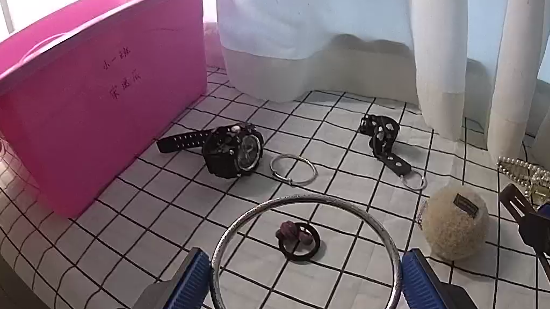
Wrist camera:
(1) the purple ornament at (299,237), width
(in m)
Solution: About 0.038 metres.
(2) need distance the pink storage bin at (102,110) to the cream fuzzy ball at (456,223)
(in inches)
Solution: About 14.2 inches.
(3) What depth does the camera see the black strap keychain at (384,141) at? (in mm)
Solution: About 374 millimetres.
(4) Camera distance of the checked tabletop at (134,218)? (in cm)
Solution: About 31.0 centimetres.
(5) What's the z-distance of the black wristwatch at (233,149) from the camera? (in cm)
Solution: About 32.3 centimetres.
